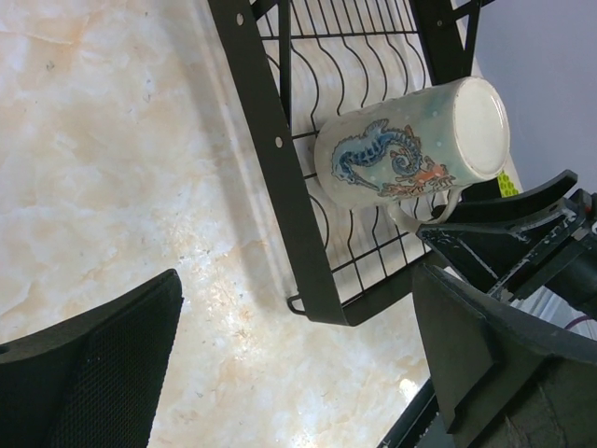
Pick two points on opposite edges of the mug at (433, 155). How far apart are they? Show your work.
Physical size ~ 15.7 cm
Opposite edges: (324, 189), (508, 132)
Apparent size = sqrt((508 - 324)**2 + (189 - 132)**2) = 193 px
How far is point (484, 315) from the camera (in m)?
0.095
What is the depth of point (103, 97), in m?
0.291
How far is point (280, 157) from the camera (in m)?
0.311
